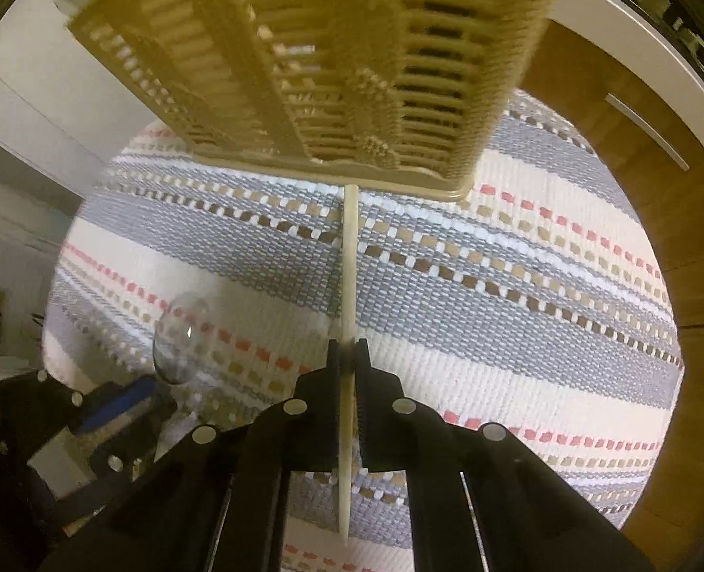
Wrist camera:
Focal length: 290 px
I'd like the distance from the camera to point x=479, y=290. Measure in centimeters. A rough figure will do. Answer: ~14 cm.
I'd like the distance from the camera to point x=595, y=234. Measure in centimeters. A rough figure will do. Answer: ~14 cm.
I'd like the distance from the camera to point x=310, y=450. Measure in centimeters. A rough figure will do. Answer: ~7 cm.
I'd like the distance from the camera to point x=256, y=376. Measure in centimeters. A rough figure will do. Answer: ~15 cm.
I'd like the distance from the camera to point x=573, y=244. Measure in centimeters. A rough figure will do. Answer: ~14 cm.
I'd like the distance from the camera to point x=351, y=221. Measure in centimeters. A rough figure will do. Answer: ~14 cm.
